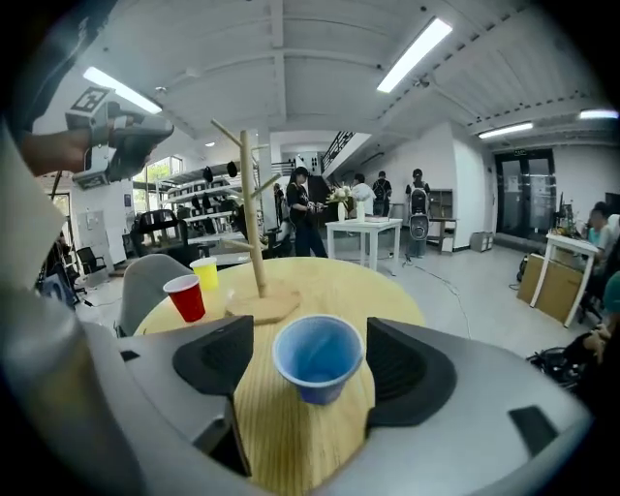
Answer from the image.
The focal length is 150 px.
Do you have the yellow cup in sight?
yes
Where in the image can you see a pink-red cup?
(184, 296)
